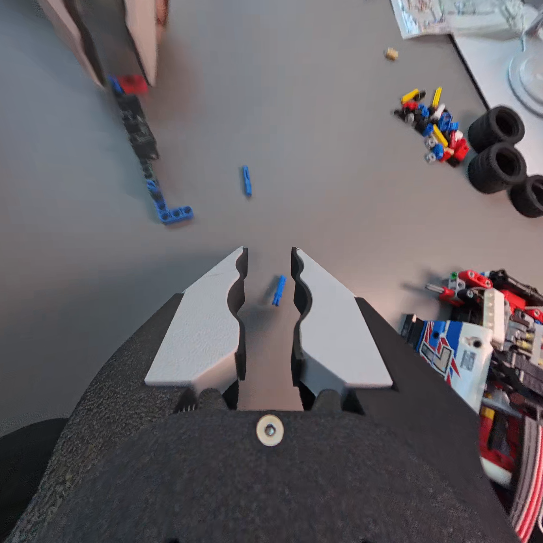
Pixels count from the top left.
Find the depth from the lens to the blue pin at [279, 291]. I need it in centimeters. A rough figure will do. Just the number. 17
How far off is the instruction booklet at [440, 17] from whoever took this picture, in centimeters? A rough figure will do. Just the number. 26
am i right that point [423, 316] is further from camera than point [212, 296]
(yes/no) yes
